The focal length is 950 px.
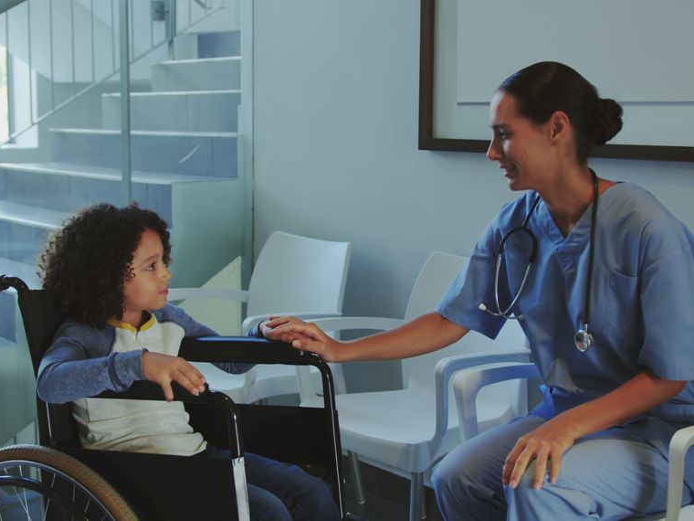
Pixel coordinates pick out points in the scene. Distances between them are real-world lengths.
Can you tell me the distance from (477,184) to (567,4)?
20.7 inches

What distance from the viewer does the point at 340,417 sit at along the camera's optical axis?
224 cm

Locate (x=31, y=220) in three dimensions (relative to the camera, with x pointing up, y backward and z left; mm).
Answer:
(110, -2640, 872)

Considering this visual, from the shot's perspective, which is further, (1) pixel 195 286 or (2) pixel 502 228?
(1) pixel 195 286

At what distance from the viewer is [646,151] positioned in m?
2.14

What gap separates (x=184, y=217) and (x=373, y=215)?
25.4 inches

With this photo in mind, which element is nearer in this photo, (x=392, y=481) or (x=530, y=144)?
(x=530, y=144)

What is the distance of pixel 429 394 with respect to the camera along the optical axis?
249 centimetres

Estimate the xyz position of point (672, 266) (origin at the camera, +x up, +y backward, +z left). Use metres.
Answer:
(-0.01, -1.50, -0.52)

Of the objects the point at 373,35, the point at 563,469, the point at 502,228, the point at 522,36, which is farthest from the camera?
the point at 373,35

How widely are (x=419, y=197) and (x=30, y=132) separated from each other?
110cm

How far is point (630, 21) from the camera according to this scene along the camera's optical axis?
2125mm

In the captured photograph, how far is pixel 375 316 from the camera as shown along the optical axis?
2.86 metres

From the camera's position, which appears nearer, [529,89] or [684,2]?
[529,89]

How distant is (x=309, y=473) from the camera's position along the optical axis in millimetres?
1731

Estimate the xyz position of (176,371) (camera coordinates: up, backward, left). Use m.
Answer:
(-0.17, -1.49, 0.27)

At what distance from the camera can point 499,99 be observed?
165cm

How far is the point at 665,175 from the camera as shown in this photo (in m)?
2.15

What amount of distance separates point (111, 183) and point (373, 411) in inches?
45.1

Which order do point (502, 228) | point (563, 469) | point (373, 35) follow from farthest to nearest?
point (373, 35), point (502, 228), point (563, 469)

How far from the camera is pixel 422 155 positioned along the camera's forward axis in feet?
8.77

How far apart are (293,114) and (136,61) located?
521mm

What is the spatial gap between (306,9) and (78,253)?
1.54m
